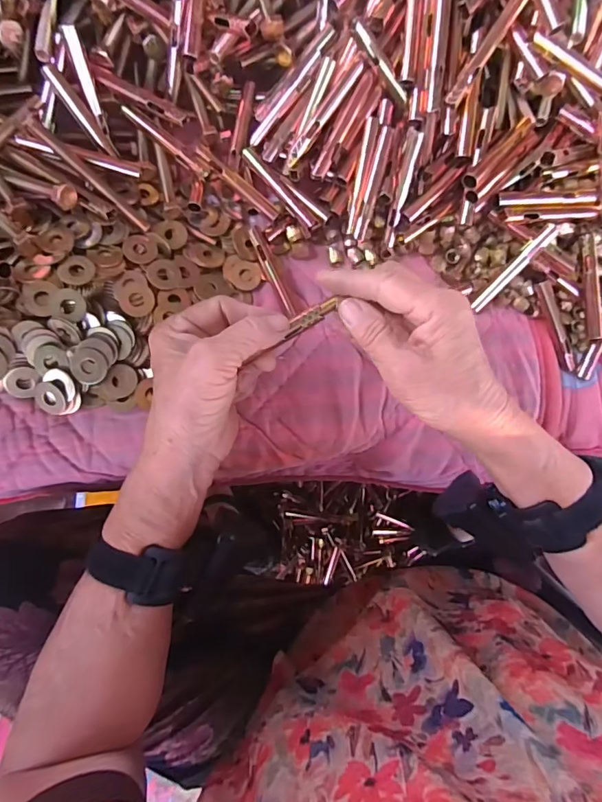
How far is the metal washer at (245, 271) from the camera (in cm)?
36.5
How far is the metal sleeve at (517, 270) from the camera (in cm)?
36.3
